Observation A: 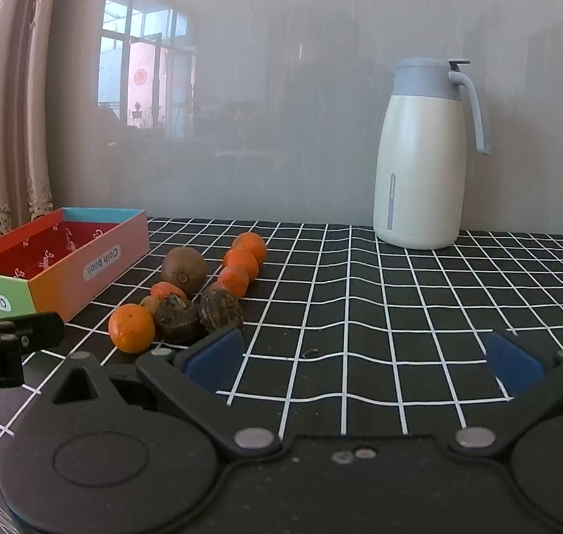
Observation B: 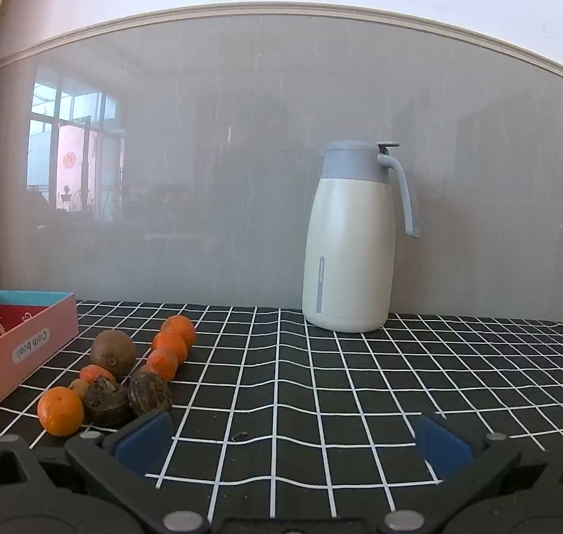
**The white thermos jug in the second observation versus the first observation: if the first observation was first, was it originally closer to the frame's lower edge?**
no

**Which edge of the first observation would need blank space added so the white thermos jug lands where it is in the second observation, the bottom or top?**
top

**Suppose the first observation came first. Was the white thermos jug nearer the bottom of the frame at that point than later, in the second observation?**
no

